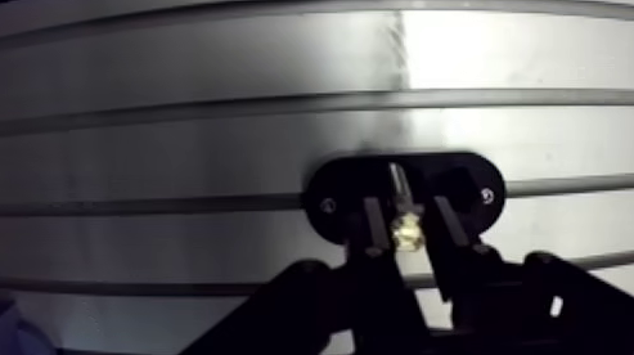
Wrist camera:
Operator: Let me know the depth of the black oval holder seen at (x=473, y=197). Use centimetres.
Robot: 23.8 cm
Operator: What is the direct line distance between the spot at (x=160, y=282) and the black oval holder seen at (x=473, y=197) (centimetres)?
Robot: 17.7 cm
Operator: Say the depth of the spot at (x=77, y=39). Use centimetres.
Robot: 23.8 cm
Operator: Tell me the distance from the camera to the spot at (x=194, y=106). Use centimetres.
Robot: 25.0 cm
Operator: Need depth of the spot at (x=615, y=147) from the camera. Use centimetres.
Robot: 24.8 cm
